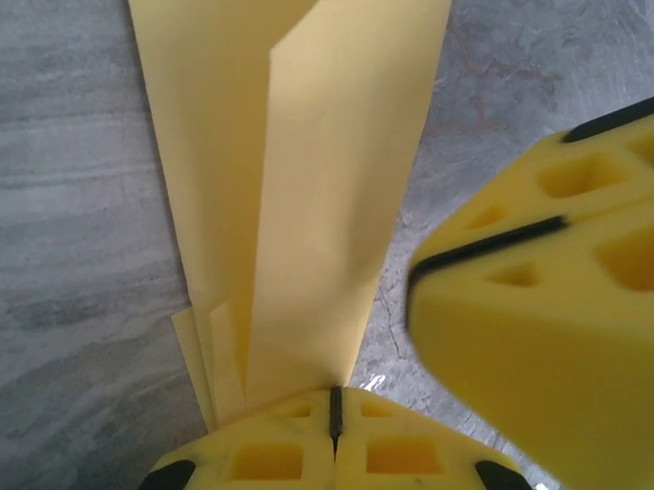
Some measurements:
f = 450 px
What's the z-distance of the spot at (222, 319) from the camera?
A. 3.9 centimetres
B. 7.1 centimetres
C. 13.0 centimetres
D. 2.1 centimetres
B
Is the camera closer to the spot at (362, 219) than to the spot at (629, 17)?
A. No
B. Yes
B
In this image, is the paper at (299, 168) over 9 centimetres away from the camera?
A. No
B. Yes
A
